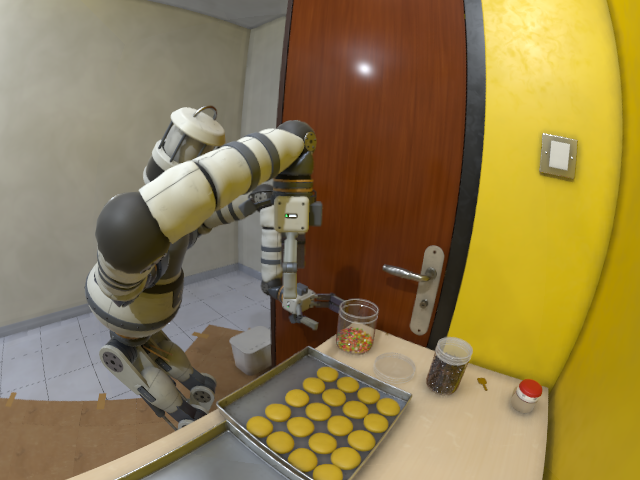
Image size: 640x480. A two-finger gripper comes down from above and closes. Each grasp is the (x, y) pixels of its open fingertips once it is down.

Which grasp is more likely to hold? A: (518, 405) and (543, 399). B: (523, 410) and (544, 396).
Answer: A

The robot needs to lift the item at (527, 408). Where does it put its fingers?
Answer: [[512, 388], [540, 403]]

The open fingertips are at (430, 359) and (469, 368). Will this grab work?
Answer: Yes

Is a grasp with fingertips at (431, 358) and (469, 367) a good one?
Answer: Yes

